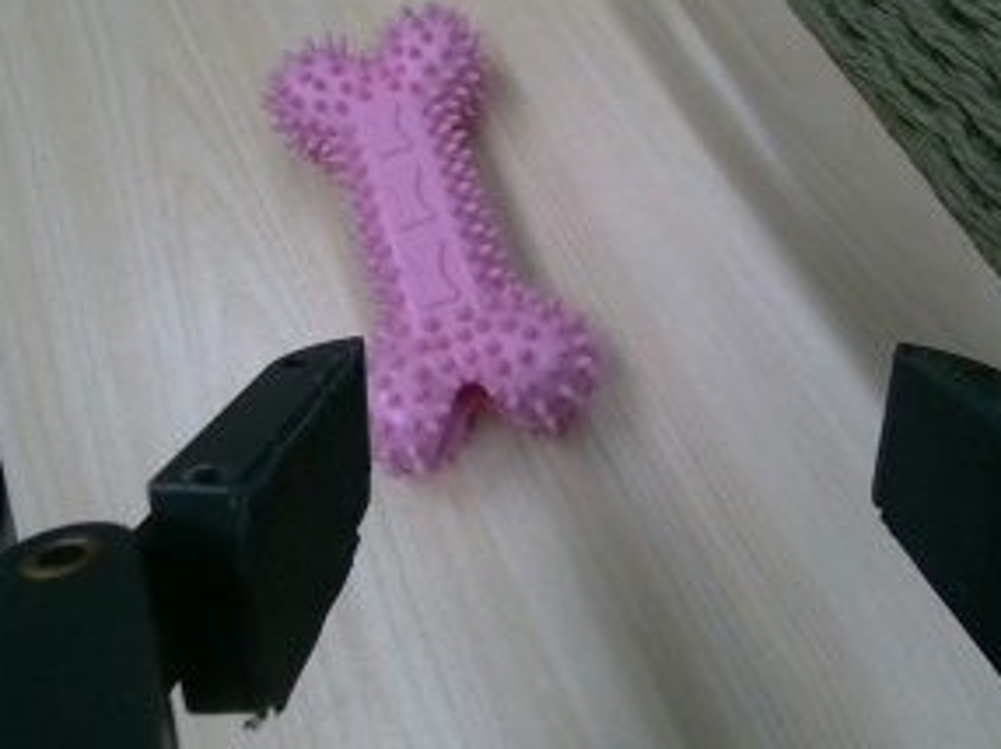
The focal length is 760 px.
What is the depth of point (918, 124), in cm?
18.5
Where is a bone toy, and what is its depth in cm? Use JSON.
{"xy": [428, 250], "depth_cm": 16.9}
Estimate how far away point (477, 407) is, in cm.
18.1
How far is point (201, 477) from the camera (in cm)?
6.7
